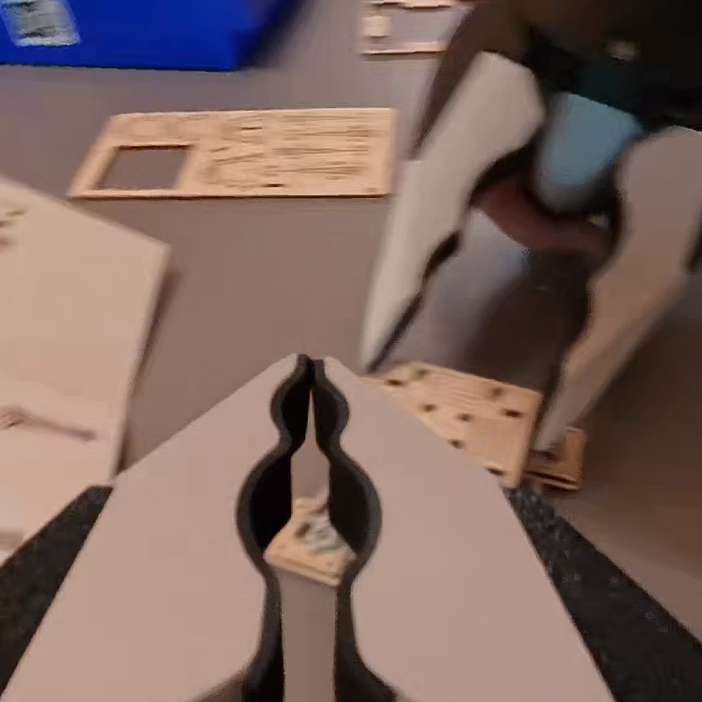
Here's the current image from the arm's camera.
The point at [524, 137] is how far from the camera? [centimetres] Format: JSON -> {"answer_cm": 21.2}
Estimate the camera's range to the point at [331, 406]. [centimetres] Format: JSON -> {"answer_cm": 12.0}
If I'm looking through this camera, how far away is the point at [30, 526]? [centimetres] Format: JSON -> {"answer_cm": 19.8}
Of the two, the point at [110, 497] and the point at [573, 148], which one is farther back? Format: JSON -> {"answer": "point at [573, 148]"}
Quick check: how far is the point at [110, 497] from the point at [227, 411]? [centimetres] Format: JSON -> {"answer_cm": 2.7}
Looking at this photo, what's the depth of the point at [227, 411]? [centimetres] Format: JSON -> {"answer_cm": 11.2}
